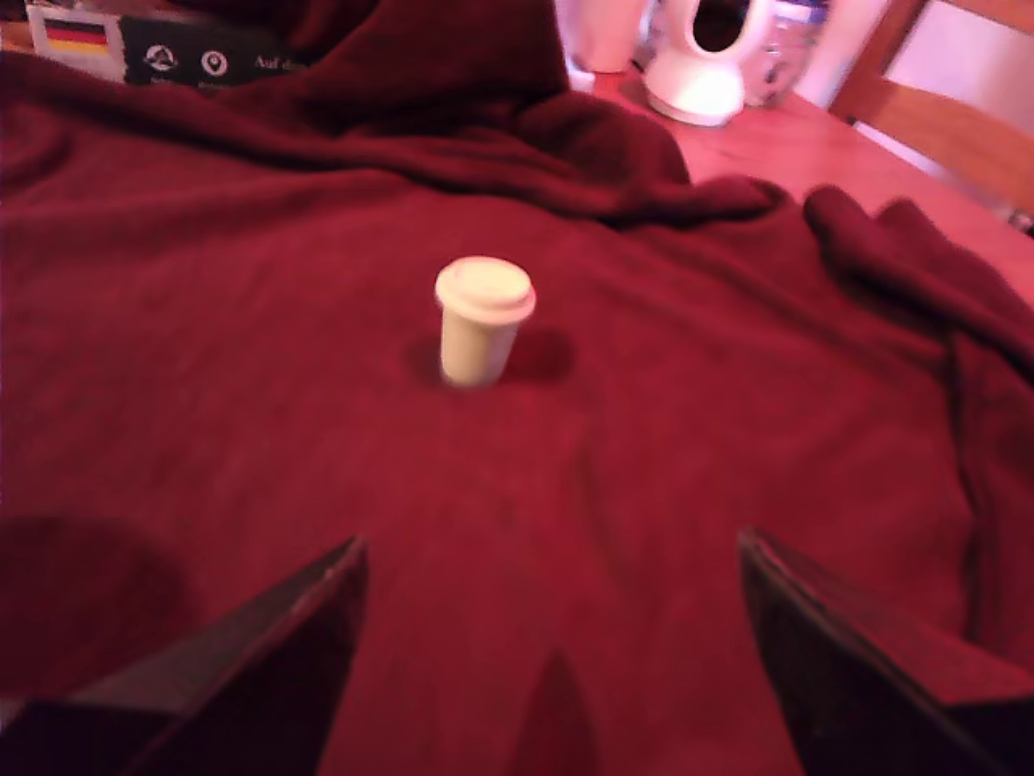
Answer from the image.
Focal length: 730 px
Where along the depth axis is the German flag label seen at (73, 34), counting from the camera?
14.3 inches.
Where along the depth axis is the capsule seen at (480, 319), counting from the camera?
9.8 inches.
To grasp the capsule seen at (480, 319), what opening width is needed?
1.1 inches.
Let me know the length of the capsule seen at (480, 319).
1.9 inches.
